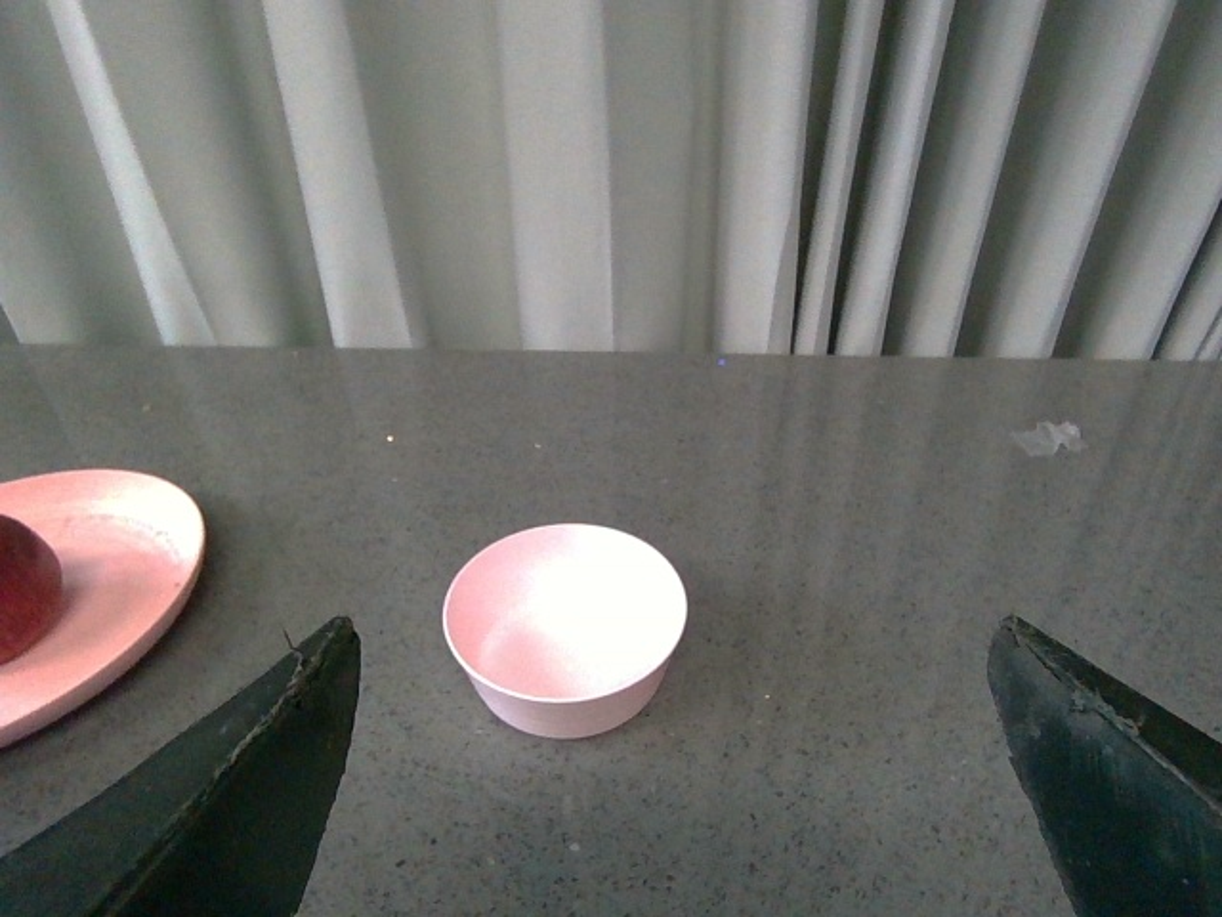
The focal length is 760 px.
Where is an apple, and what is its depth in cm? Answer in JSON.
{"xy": [23, 583], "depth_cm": 39.7}
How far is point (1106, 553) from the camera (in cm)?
48.2
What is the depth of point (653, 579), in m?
0.412
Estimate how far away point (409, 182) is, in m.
0.678
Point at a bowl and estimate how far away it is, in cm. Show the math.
Location: (566, 627)
Edge pixels: (514, 535), (633, 718)
Span in pixels = sqrt((633 - 514)**2 + (718 - 535)**2) = 218 px
True span ~ 12.1 cm
Depth = focal length * true span / span in pixels = 760 * 12.1 / 218 = 42.2 cm
